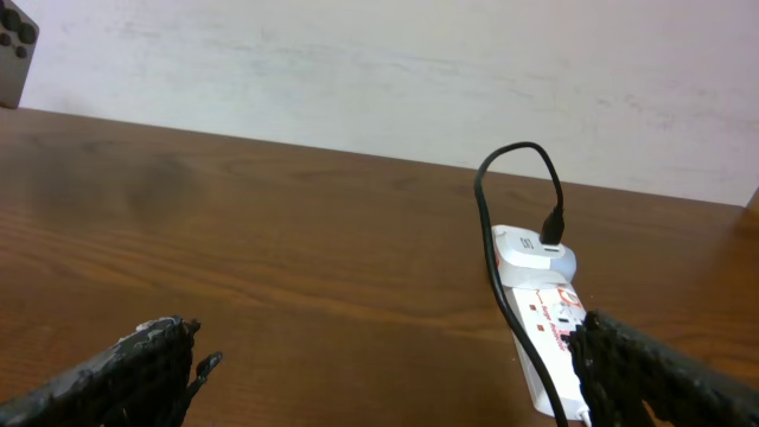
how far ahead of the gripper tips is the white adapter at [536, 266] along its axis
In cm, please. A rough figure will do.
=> 21 centimetres
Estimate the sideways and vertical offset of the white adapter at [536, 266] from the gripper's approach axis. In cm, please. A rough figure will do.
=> right 14 centimetres and down 11 centimetres
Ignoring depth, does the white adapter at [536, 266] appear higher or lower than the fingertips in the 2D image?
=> higher
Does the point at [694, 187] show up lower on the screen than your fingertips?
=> no
